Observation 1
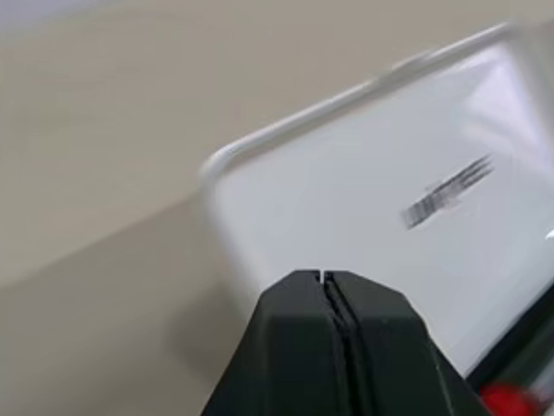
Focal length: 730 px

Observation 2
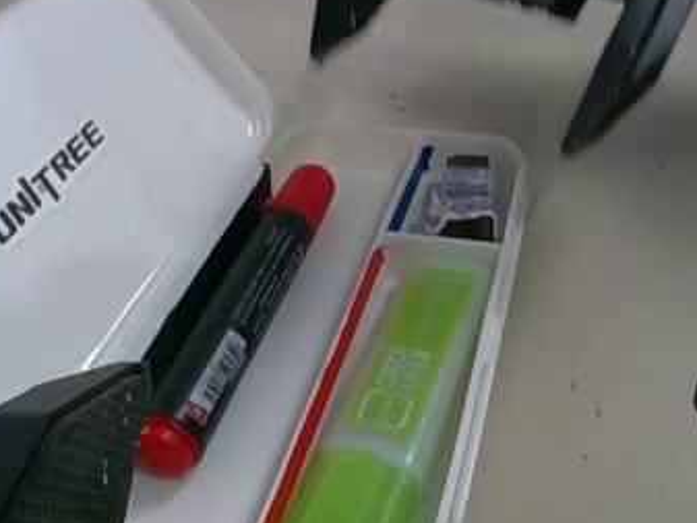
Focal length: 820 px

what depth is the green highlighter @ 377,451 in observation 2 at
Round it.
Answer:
7 inches.
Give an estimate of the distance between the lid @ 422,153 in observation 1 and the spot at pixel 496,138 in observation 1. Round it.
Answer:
2 inches.
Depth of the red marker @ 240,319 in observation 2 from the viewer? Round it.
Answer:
9 inches.
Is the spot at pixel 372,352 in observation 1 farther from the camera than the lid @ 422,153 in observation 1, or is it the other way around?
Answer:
The lid @ 422,153 in observation 1.
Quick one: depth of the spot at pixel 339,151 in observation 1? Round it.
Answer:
9 inches.
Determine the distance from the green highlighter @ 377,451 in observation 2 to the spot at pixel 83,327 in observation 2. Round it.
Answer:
3 inches.
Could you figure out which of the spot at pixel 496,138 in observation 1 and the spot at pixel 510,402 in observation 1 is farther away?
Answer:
The spot at pixel 496,138 in observation 1.
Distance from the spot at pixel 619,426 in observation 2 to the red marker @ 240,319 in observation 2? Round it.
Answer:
4 inches.
